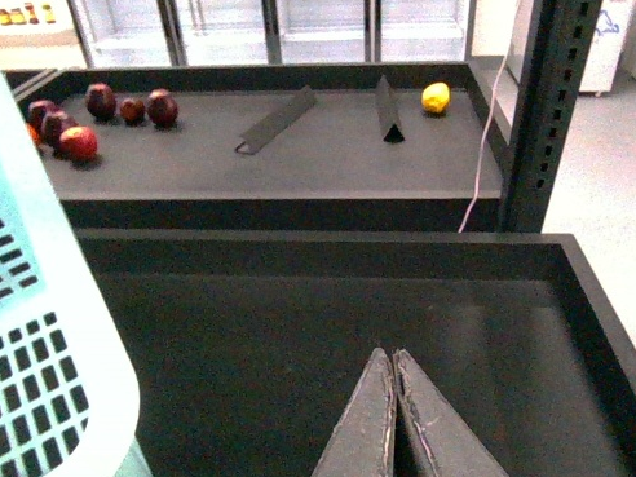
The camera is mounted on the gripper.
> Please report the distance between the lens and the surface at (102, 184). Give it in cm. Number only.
106.8
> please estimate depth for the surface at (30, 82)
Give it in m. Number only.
1.427
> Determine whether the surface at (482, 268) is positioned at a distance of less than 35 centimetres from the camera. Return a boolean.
false
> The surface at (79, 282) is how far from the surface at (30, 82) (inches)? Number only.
57.1
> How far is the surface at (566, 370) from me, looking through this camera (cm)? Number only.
62.0
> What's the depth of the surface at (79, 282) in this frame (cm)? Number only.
21.7
